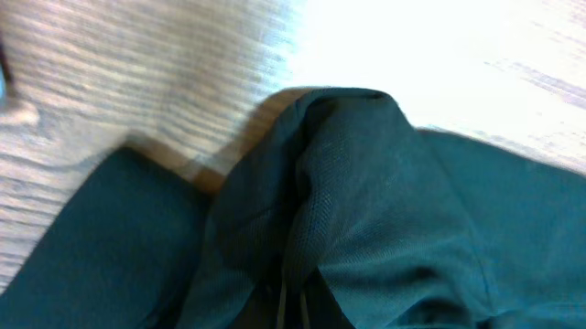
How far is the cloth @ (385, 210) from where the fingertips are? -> About 67 millimeters straight-line.
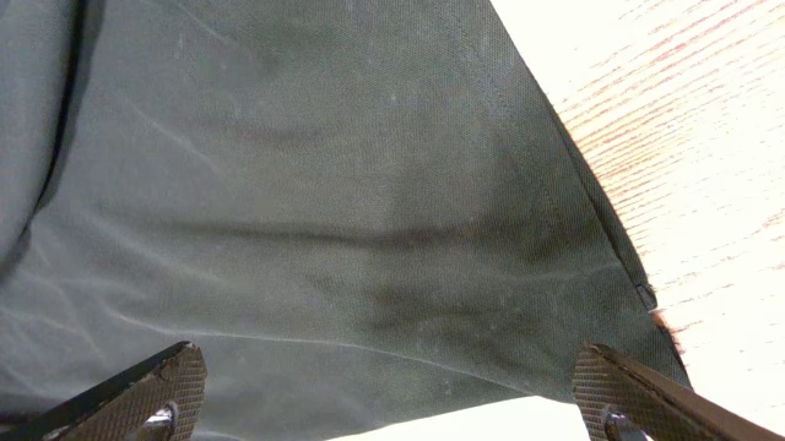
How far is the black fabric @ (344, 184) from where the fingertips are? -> About 120 millimeters straight-line.
